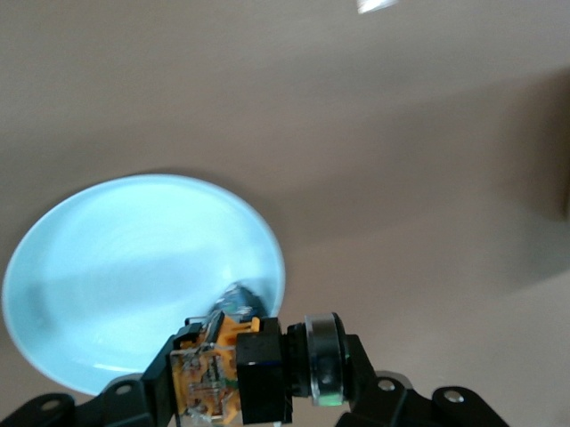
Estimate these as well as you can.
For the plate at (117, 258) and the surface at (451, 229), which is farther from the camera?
surface at (451, 229)
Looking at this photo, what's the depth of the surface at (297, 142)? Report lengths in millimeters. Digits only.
264
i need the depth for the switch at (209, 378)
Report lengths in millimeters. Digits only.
126
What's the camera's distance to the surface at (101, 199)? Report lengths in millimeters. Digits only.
223
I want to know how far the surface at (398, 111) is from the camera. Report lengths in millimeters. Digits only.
283
